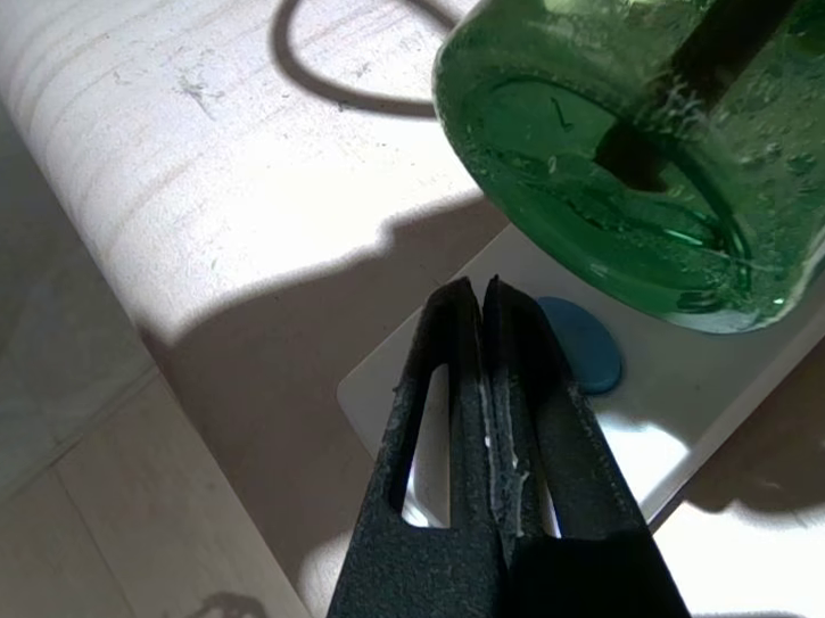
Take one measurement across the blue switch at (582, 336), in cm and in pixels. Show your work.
Real span ~ 1.8 cm
Edges: (565, 300), (610, 392)
Apparent span = sqrt((610 - 565)**2 + (392 - 300)**2) = 102 px
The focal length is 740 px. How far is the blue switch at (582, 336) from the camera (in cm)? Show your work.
Depth = focal length * real span / apparent span = 740 * 1.8 / 102 = 13.1 cm
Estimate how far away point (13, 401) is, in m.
0.956
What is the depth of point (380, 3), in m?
0.211
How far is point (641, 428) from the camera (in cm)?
12.9
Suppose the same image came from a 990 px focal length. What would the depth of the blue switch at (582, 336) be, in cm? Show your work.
Depth = focal length * real span / apparent span = 990 * 1.8 / 102 = 17.5 cm
